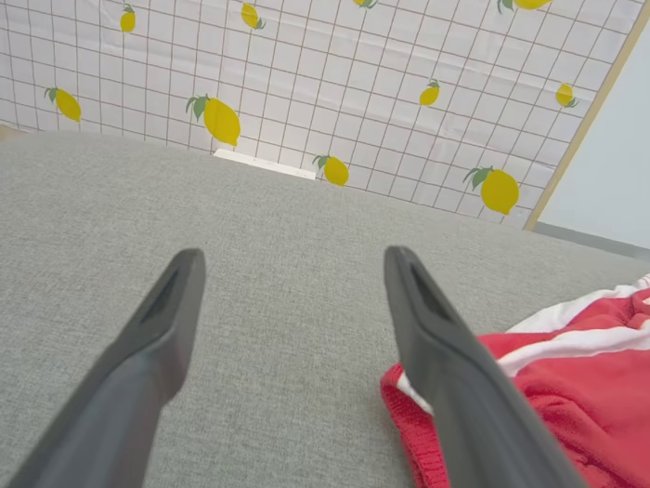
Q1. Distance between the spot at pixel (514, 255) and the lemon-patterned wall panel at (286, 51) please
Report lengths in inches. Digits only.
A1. 23.9

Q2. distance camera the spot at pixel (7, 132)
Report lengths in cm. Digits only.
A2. 92.4

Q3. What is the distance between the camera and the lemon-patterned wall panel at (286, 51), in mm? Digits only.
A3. 826

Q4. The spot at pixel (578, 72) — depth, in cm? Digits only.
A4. 82.6

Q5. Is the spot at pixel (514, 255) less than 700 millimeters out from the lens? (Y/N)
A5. Y

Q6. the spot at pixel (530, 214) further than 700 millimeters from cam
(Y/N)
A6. Y

